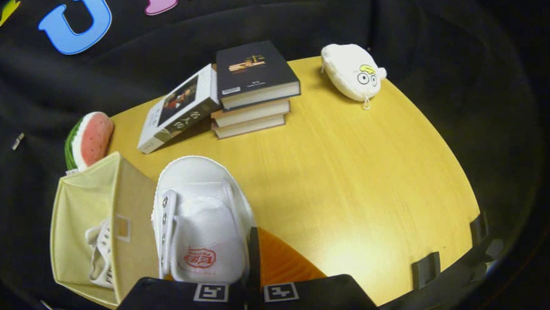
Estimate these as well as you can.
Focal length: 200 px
The spot at pixel (389, 240) and the table at (358, 179) are 5.7 inches apart.
The camera depth at the spot at pixel (128, 193) is 9.2 inches.
The camera is separated from the open storage box at (104, 215) by 12.3 inches.
The z-distance from the camera to the table at (358, 179) is 14.3 inches.
The spot at pixel (232, 81) lies at roughly 15.7 inches from the camera.
The segment joining the spot at pixel (196, 75) and the open storage box at (104, 215) has a length of 18.3 inches.
